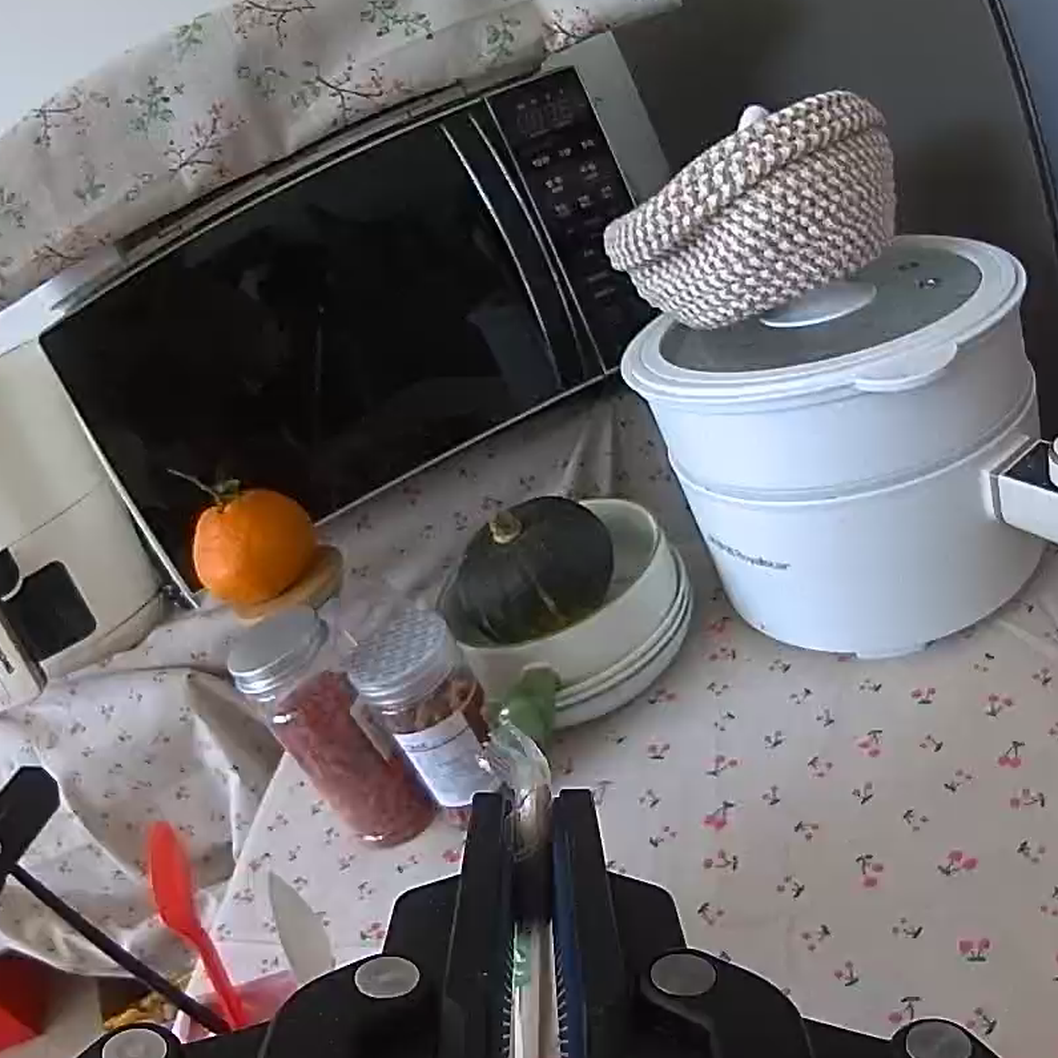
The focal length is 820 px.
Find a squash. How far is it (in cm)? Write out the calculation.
Pixel: (253, 539)
Opposite edges: (224, 600), (278, 492)
Apparent size = sqrt((278 - 224)^2 + (600 - 492)^2) = 121 px
Real size ≈ 7.8 cm
Distance from the camera = focal length * real size / apparent size = 820 * 7.8 / 121 = 52.9 cm
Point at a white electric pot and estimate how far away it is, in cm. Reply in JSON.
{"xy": [875, 485], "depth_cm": 36.3}
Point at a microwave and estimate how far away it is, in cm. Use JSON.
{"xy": [409, 286], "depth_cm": 56.0}
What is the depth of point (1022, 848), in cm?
30.6
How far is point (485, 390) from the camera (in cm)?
61.3
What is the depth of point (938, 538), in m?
0.375
